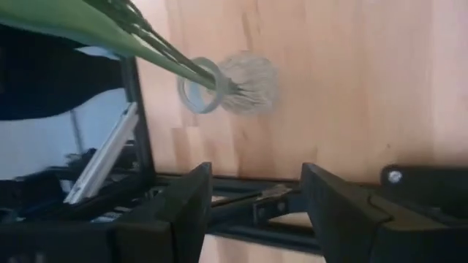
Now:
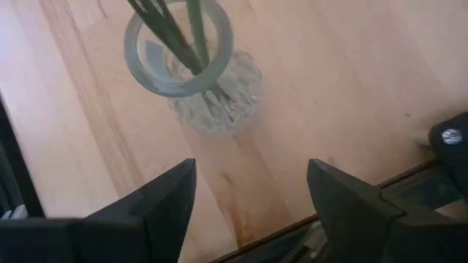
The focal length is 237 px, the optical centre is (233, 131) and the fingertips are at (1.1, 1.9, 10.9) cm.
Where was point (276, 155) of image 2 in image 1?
[279, 134]
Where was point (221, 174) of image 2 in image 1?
[241, 131]
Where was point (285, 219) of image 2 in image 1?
[271, 173]
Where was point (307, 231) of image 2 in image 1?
[274, 185]
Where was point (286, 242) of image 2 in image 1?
[261, 185]
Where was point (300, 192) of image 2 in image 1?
[286, 162]
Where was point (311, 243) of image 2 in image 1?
[265, 193]
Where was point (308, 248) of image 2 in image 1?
[261, 194]
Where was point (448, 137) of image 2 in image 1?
[391, 176]
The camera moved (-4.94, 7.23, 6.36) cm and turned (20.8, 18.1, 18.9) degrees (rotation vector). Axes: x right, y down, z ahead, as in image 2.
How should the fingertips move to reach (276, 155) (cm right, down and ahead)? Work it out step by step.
Match in image 1: (279, 134)
Lens distortion: small
Without the rotation = (279, 134) rotated by (-20.8, -18.1, -18.9) degrees = (218, 219)
Disparity in y = 219 − 155 = 64 px
Pixels from centre = 219 − 131 = 88 px
Depth = (focal length × move down − pixels from centre × move ahead) ÷ disparity = (237 × 7.23 − 88 × 6.36) ÷ 64 = (1713.51 − 559.68) ÷ 64 = 1153.83 ÷ 64 = 18.0 cm
Right of the camera = (x − centre x) × depth ÷ focal length = (276 − 233) × 18.0 ÷ 237 = 3.3 cm
Down from the camera = (y − centre y) × depth ÷ focal length = (155 − 131) × 18.0 ÷ 237 = 1.8 cm
From the fingertips = (right, down, depth) − fingertips = (3.3, 1.8, 18.0) − (1.1, 1.9, 10.9) = (2.2, -0.1, 7.1) cm
Between the fingers? no
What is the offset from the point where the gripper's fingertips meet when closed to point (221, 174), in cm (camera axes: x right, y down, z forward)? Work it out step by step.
Match in image 1: (241, 131)
Lens distortion: small
Without the rotation = (241, 131) rotated by (-20.8, -18.1, -18.9) degrees = (178, 232)
Disparity in y = 232 − 174 = 58 px
Pixels from centre = 232 − 131 = 101 px
Depth = (focal length × move down − pixels from centre × move ahead) ÷ disparity = (237 × 7.23 − 101 × 6.36) ÷ 58 = (1713.51 − 642.36) ÷ 58 = 1071.15 ÷ 58 = 18.5 cm
Right of the camera = (x − centre x) × depth ÷ focal length = (221 − 233) × 18.5 ÷ 237 = -0.9 cm
Down from the camera = (y − centre y) × depth ÷ focal length = (174 − 131) × 18.5 ÷ 237 = 3.4 cm
From the fingertips = (right, down, depth) − fingertips = (-0.9, 3.4, 18.5) − (1.1, 1.9, 10.9) = (-2.0, 1.5, 7.6) cm
Between the fingers? no
